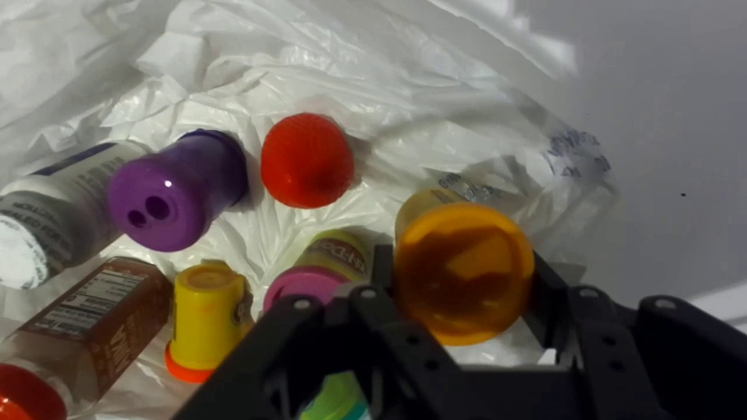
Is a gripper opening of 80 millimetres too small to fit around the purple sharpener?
no
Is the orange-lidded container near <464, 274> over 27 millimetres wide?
yes
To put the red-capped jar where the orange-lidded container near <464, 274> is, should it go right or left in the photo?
right
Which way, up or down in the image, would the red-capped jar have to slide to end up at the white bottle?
up
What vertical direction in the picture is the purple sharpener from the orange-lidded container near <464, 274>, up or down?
up
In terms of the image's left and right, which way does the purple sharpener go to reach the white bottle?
left
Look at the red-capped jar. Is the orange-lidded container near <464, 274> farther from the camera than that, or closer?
closer
